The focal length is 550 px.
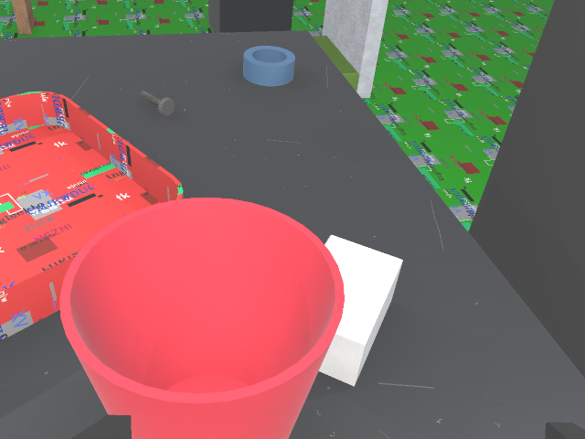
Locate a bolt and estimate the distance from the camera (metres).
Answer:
[162,105], 0.436 metres

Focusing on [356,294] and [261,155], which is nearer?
[356,294]

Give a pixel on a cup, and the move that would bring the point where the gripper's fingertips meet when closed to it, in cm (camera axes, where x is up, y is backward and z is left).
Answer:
(203, 318), offset (1.0, -10.0, 4.9)

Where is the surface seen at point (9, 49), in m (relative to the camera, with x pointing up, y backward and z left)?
(0.161, -0.520, 0.269)

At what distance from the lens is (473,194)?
5.477 feet

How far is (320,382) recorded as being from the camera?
262mm

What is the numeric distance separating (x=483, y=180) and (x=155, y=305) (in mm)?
1650

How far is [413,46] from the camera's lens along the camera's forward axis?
2577 millimetres

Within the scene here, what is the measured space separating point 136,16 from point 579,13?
7.629 feet

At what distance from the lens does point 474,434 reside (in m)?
0.248

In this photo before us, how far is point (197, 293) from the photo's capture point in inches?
9.05

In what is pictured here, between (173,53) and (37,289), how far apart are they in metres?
0.342

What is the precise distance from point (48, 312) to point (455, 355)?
20.6cm

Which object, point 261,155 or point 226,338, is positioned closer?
point 226,338

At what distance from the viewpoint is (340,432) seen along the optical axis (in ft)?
0.796

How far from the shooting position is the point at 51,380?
24.9 cm

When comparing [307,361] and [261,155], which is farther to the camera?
[261,155]

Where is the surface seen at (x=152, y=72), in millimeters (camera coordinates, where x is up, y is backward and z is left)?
(135, -506, 129)

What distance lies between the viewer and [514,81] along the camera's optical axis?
234.9cm

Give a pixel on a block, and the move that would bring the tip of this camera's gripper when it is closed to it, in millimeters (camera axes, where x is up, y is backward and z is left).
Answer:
(360,305), offset (13, -120, -21)
